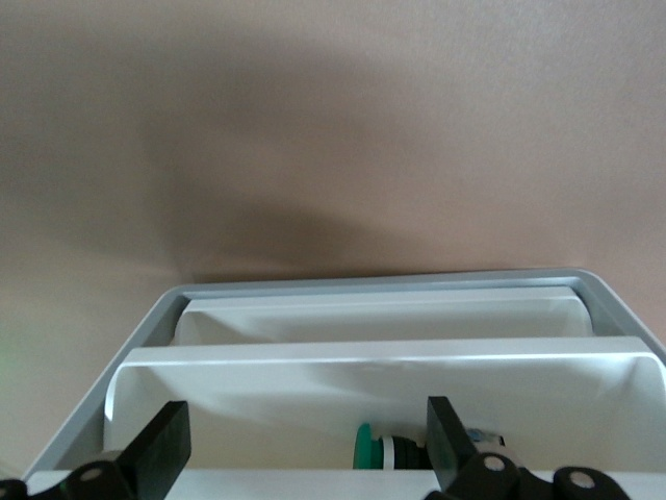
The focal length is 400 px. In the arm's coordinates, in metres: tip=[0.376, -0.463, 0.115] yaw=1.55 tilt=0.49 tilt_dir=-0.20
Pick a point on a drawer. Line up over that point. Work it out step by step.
Drawer: at (386, 359)
Going straight down, the gripper lands at: (310, 407)
Offset right in the image ≈ 0.032 m
Offset up in the image ≈ -0.002 m
Image right, in the arm's axes = (cos(yaw), sin(yaw)) = (cos(1.55), sin(1.55)) = (0.021, 1.000)
Image up, in the arm's axes = (-sin(yaw), cos(yaw)) = (-1.000, 0.021)
Move = offset right × image right + offset up × image up = 0.032 × (0.021, 1.000) + (-0.002) × (-1.000, 0.021) = (0.003, 0.032) m
New position = tip + move = (0.376, -0.463) + (0.003, 0.032) = (0.379, -0.431) m
Distance to move = √(0.003² + 0.032²) = 0.032 m
Already lined up (within 0.02 m)? 0.032 ≥ 0.02, so no
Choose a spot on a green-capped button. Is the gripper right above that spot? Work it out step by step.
Green-capped button: at (366, 447)
Going straight down, the gripper lands at: (310, 407)
Offset right in the image ≈ 0.024 m
Offset up in the image ≈ -0.055 m
Image right, in the arm's axes = (cos(yaw), sin(yaw)) = (cos(1.55), sin(1.55)) = (0.021, 1.000)
Image up, in the arm's axes = (-sin(yaw), cos(yaw)) = (-1.000, 0.021)
Move = offset right × image right + offset up × image up = 0.024 × (0.021, 1.000) + (-0.055) × (-1.000, 0.021) = (0.056, 0.023) m
New position = tip + move = (0.376, -0.463) + (0.056, 0.023) = (0.432, -0.440) m
Distance to move = √(0.056² + 0.023²) = 0.061 m
Lined up (within 0.02 m)? 0.061 ≥ 0.02, so no
